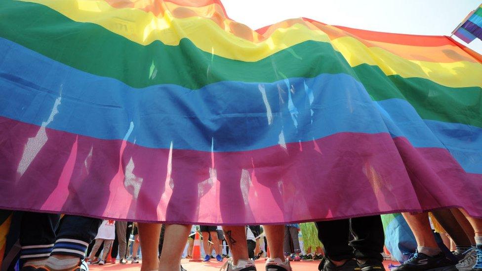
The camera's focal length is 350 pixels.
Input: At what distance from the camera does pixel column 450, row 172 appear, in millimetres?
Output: I'd say 1456mm.
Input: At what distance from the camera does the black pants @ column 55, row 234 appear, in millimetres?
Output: I'd say 1368mm.
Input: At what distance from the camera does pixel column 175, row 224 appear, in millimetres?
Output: I'd say 1247mm.
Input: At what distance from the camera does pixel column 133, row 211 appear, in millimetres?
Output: I'd say 1223mm.
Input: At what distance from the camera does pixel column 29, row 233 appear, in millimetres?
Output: I'd say 1304mm.
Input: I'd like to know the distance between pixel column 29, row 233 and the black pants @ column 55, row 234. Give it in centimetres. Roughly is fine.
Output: 9cm
